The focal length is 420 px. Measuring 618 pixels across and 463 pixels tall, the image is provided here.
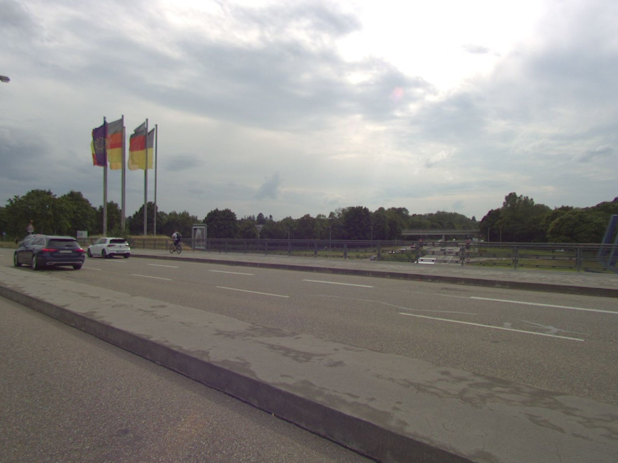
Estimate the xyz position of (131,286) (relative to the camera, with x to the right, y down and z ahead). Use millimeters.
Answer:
(-5238, 1563, 12004)

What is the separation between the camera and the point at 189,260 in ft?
84.3

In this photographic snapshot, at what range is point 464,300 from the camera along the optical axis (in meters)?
10.3

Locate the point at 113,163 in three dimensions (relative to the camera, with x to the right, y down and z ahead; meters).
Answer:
(-30.26, -10.20, 62.77)

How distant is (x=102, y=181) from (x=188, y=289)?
6119 centimetres

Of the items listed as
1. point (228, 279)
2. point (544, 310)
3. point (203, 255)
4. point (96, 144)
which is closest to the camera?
point (544, 310)

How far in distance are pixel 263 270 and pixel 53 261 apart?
356 inches

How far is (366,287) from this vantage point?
1301 centimetres

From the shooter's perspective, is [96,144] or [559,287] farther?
[96,144]

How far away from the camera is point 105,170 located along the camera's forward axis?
2658 inches

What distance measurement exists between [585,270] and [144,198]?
202 feet

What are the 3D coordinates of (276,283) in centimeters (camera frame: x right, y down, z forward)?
(-110, 169, 1392)

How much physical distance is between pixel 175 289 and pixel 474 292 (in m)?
8.63

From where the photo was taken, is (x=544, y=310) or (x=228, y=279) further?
(x=228, y=279)

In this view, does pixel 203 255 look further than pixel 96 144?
No

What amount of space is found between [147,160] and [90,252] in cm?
5676

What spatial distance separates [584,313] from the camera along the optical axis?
866 cm

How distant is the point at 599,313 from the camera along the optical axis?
28.7 feet

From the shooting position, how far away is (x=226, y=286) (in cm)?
1263

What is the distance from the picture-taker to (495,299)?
34.8 feet

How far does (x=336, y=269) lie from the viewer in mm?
18444

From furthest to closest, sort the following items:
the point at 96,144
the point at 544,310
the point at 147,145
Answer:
the point at 147,145 → the point at 96,144 → the point at 544,310

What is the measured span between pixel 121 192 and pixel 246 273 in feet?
173
